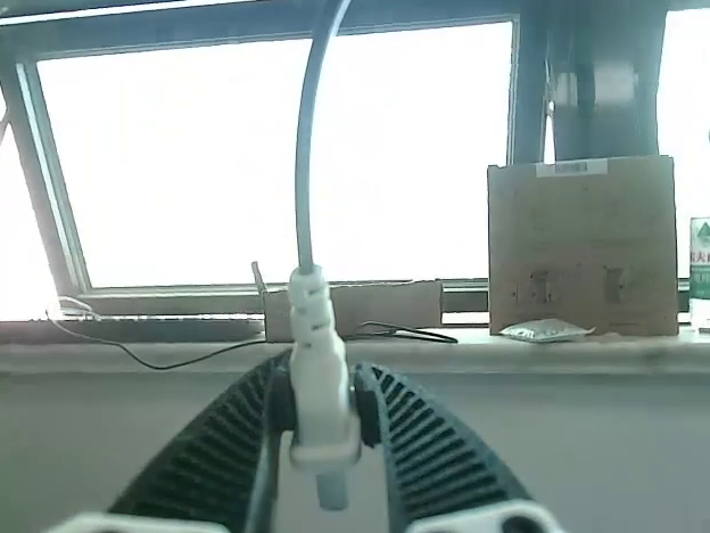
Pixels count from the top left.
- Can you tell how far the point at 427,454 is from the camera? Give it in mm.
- 91 mm.
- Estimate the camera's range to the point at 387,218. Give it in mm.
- 645 mm.
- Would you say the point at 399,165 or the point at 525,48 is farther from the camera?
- The point at 399,165.
